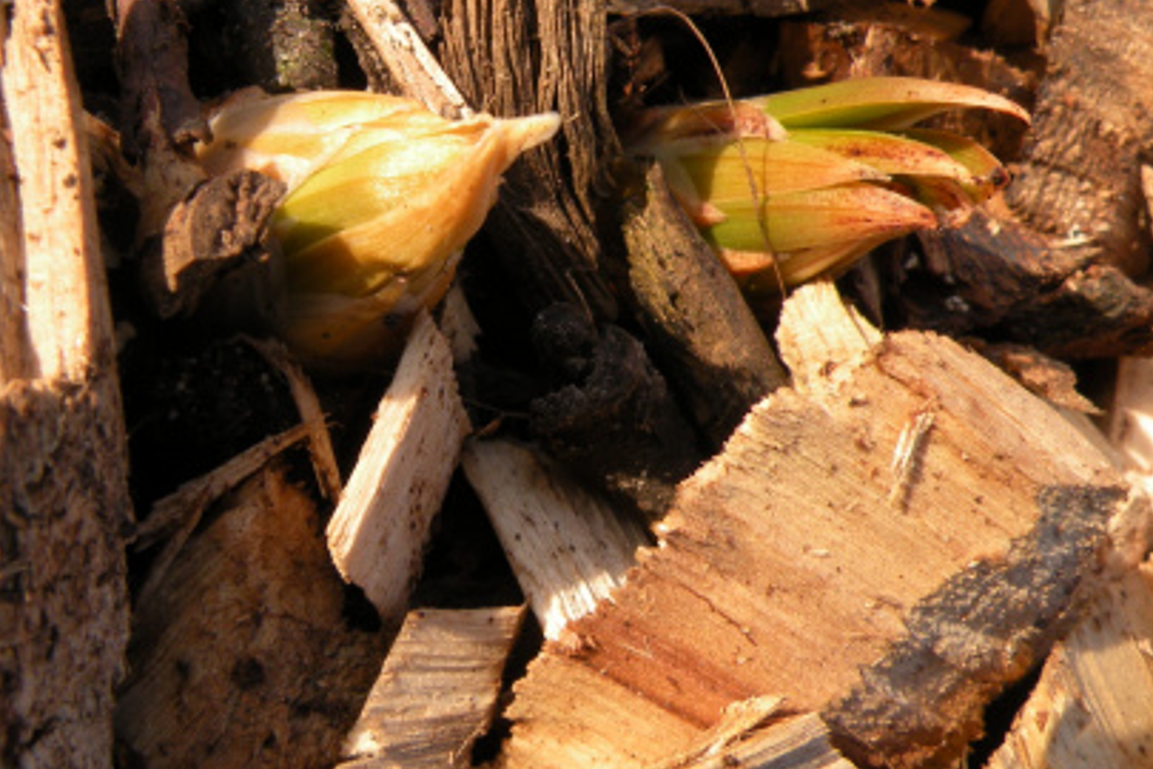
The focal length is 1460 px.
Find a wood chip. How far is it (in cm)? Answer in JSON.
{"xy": [411, 741], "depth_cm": 11.7}
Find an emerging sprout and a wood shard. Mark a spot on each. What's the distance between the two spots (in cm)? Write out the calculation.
Emerging sprout: at (821, 172), depth ~ 13.7 cm
Wood shard: at (240, 684), depth ~ 11.5 cm
Offset in the image plane ~ 6.5 cm
Depth offset = 13.7 - 11.5 = 2.2 cm
Distance = sqrt(offset in the image plane**2 + depth offset**2) = sqrt(6.5**2 + 2.2**2) = 6.9 cm
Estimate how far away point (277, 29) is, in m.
0.13
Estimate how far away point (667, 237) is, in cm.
13.4
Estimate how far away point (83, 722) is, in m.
0.10
